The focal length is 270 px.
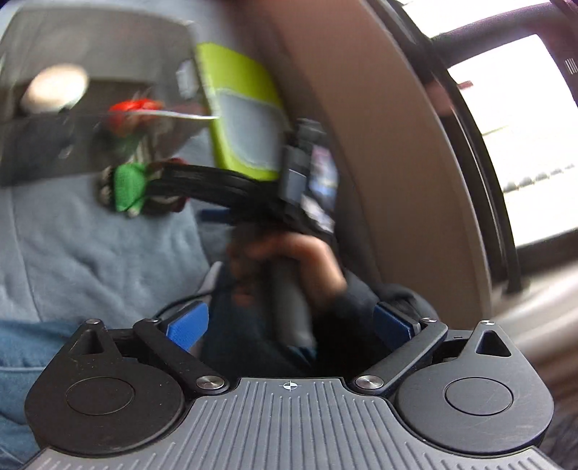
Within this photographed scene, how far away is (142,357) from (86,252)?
0.27 metres

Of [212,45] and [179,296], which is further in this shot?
[212,45]

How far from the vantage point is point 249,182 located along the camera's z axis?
21.2cm

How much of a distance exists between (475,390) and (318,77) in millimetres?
720

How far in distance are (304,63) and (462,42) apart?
1.400 ft

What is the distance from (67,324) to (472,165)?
30.28 inches

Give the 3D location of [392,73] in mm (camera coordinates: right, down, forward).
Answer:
(239, -374, 502)

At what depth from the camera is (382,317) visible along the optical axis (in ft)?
0.39

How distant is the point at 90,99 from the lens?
11.70 inches

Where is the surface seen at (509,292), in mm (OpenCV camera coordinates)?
(523, 133, 464)

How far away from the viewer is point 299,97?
2.069ft

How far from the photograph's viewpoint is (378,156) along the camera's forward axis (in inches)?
22.66

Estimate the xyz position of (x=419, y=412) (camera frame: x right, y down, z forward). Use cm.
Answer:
(3.0, 4.0, 4.5)

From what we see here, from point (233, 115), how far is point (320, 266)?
1.227ft

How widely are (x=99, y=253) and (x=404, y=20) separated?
79.6 cm

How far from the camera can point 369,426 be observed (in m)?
0.04

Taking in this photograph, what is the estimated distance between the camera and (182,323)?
0.10 meters

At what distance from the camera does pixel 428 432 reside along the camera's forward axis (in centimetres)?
3.9

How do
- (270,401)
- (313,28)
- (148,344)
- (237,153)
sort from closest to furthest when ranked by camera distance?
1. (270,401)
2. (148,344)
3. (237,153)
4. (313,28)

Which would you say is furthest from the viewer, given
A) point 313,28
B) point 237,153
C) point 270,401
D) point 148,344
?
point 313,28

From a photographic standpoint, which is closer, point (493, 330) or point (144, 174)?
point (493, 330)

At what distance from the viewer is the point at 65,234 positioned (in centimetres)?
24.3

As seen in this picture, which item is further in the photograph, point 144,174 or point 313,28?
point 313,28
